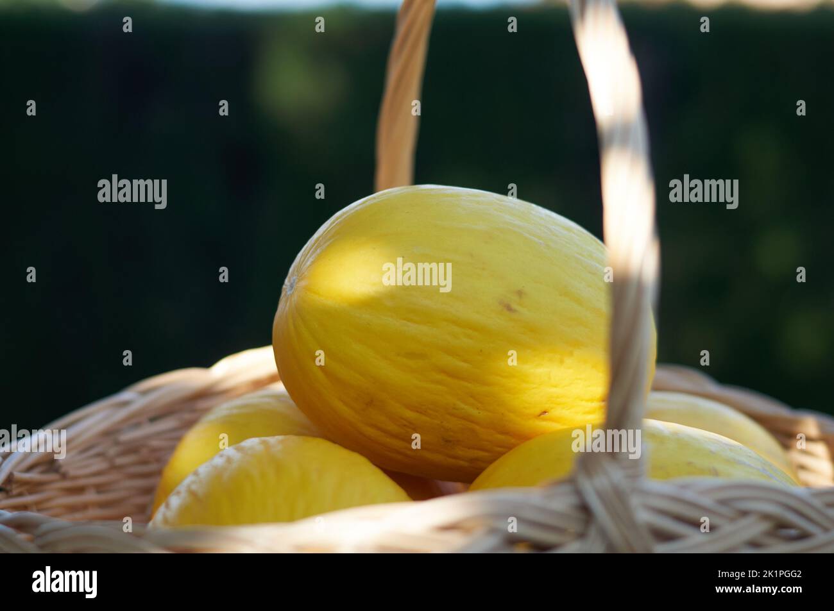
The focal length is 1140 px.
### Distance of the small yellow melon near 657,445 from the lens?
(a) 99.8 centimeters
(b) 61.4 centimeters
(b) 61.4 centimeters

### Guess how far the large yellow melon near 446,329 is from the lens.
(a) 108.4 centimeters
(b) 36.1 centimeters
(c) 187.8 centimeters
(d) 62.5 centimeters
(d) 62.5 centimeters

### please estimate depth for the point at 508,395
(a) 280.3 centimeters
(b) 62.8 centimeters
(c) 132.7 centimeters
(b) 62.8 centimeters

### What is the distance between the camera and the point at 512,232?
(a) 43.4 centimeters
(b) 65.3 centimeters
(b) 65.3 centimeters

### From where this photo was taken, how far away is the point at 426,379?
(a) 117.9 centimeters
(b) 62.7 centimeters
(b) 62.7 centimeters

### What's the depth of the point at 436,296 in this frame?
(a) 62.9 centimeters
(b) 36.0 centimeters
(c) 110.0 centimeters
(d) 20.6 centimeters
(a) 62.9 centimeters

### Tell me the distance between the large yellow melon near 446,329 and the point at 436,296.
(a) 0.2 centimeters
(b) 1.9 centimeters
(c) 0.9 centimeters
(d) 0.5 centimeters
(b) 1.9 centimeters

